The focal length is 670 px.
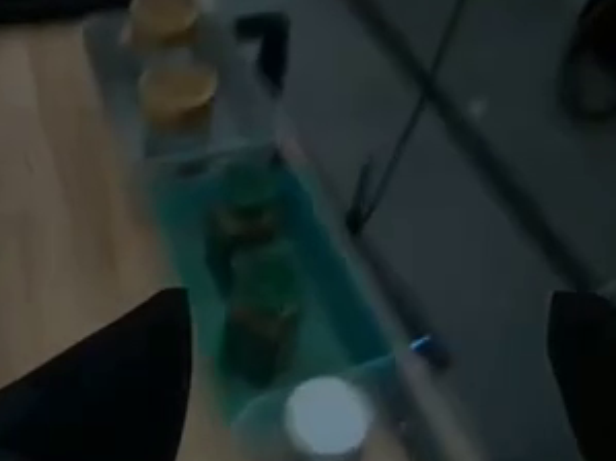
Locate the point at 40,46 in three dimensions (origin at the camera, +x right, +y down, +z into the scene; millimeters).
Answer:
(-280, -193, 697)

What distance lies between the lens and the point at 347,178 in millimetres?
1829

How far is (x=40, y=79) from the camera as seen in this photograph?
0.665m

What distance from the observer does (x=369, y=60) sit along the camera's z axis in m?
2.196

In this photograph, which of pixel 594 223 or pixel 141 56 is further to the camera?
pixel 594 223

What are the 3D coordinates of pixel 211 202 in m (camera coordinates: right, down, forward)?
(-0.078, -0.023, 0.544)

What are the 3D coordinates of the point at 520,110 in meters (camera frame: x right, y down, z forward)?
(0.691, -0.392, 2.160)

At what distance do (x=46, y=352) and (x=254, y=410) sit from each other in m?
0.167

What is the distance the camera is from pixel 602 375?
91 millimetres

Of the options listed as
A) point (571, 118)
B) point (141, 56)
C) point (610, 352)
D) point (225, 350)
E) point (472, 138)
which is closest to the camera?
point (610, 352)

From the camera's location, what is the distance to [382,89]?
2.109m

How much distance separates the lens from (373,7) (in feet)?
7.891

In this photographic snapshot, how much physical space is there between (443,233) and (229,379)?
1339 mm

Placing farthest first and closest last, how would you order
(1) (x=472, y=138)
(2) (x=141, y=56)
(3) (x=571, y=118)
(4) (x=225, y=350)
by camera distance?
(3) (x=571, y=118)
(1) (x=472, y=138)
(2) (x=141, y=56)
(4) (x=225, y=350)

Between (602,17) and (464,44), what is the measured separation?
54.9 cm

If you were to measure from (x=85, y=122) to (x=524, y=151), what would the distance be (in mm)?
1648

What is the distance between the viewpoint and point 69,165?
0.600 metres

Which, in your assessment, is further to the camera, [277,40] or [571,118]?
[571,118]

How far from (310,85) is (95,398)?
2042mm

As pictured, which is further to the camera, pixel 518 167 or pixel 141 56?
pixel 518 167

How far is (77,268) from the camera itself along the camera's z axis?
0.534 metres

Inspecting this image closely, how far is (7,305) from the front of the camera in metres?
0.503

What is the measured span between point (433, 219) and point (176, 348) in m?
1.725
